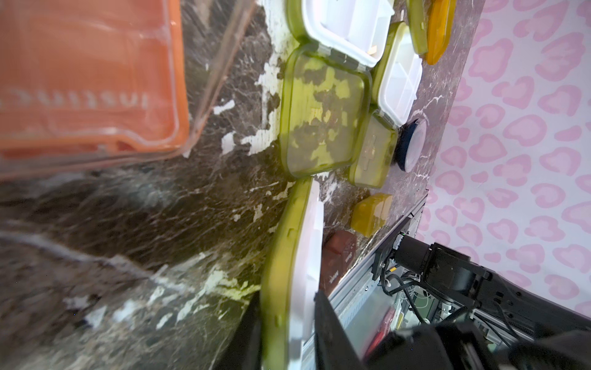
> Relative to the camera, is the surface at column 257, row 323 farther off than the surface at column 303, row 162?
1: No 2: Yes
1
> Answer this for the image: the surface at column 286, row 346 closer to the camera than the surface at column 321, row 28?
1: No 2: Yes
2
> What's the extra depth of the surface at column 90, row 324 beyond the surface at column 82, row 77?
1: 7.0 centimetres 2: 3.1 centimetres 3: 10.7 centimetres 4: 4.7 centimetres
2
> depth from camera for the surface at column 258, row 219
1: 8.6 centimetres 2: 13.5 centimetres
2
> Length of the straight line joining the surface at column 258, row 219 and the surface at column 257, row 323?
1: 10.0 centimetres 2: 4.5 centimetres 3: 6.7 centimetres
3
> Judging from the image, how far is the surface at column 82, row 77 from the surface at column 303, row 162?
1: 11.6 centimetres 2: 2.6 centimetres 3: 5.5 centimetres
1
